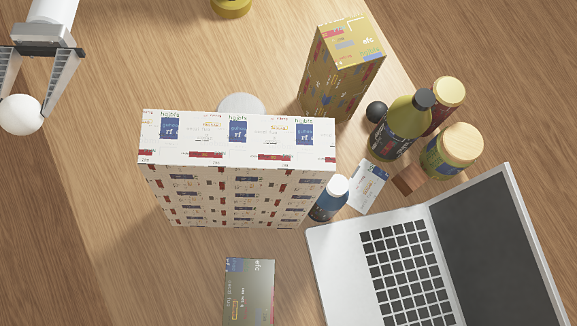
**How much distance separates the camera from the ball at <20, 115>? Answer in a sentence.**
Along the camera's viewing axis, the ball at <20, 115> is 48.5 centimeters out.

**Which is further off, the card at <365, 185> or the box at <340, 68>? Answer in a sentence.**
Of the pair the card at <365, 185> and the box at <340, 68>, the one farther out is the card.

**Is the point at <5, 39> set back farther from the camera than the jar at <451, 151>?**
yes

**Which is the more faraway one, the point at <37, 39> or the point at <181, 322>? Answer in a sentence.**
Between the point at <37, 39> and the point at <181, 322>, the one lying at greater depth is the point at <181, 322>.

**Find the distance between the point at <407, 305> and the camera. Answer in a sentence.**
The camera's distance to the point at <407, 305> comes out to 75.8 centimeters.

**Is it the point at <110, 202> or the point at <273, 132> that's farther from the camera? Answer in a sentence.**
Of the point at <110, 202> and the point at <273, 132>, the one farther from the camera is the point at <110, 202>.

